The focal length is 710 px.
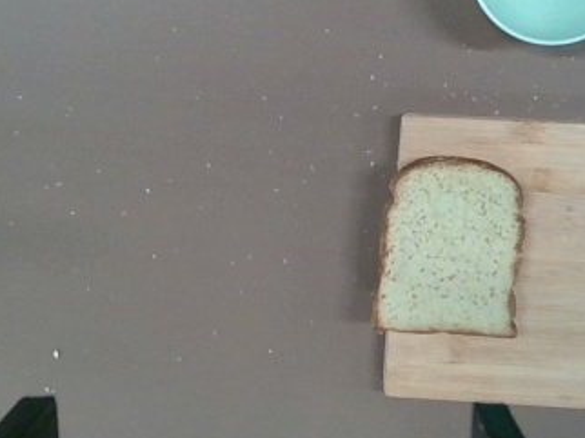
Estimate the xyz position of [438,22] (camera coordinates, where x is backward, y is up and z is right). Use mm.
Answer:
(-518, 148, 111)

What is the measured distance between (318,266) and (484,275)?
133 millimetres

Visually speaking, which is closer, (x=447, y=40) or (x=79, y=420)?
(x=447, y=40)

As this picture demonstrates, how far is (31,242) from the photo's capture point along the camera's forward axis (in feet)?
1.970

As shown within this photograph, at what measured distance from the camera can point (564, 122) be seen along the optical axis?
1.716ft

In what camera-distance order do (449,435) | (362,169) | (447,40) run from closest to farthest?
(447,40) → (362,169) → (449,435)

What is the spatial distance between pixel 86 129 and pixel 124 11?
0.328ft

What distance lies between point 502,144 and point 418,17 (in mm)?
116

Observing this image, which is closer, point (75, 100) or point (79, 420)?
point (75, 100)

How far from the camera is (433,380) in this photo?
592 millimetres

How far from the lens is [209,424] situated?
0.637 m

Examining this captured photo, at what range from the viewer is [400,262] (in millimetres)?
545

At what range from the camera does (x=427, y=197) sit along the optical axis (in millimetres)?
526

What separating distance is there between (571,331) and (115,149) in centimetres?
39.7

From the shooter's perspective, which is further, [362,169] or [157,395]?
[157,395]

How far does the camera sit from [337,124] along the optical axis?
0.548 metres

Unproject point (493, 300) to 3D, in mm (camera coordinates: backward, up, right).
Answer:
(-544, -63, 155)

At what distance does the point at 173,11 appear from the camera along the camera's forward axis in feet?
1.748

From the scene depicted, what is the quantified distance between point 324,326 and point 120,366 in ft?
0.597

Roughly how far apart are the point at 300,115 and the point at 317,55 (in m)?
0.048

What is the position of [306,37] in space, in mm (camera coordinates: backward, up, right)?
(-530, 139, 11)

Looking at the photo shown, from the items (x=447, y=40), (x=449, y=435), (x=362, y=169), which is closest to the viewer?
(x=447, y=40)

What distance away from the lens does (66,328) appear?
621 mm
